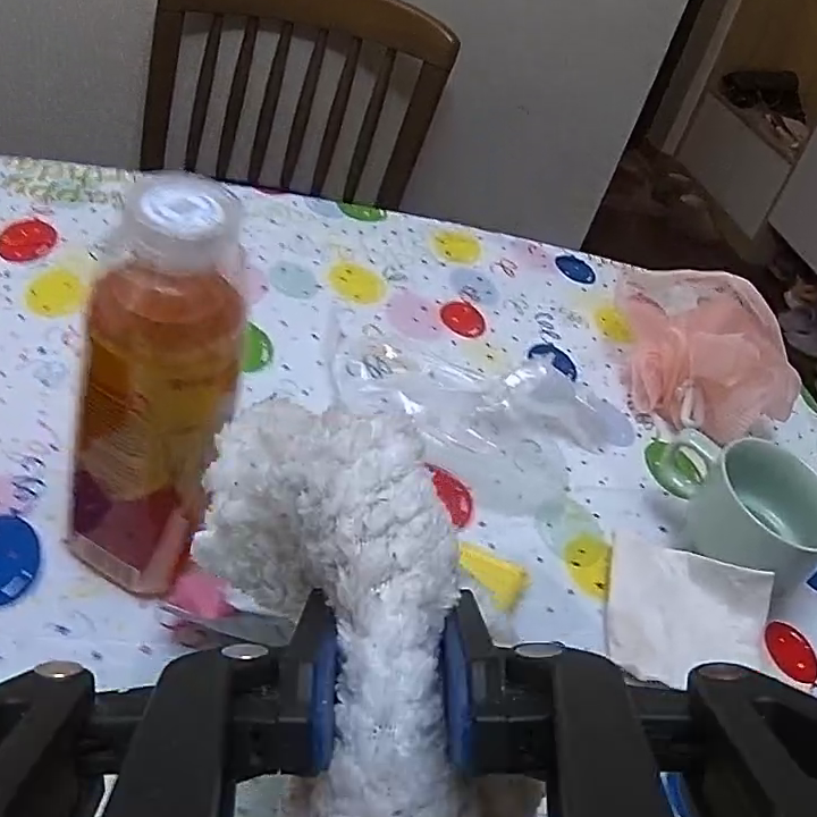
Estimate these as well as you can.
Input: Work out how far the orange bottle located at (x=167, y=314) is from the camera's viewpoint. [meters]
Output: 0.282 meters
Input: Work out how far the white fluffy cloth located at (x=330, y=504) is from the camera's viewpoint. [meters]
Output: 0.136 meters
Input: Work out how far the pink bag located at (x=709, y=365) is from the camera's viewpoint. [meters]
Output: 0.538 meters
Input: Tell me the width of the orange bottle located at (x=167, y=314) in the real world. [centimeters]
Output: 5.6 centimeters
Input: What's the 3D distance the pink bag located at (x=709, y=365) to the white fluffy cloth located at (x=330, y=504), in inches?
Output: 18.1 inches
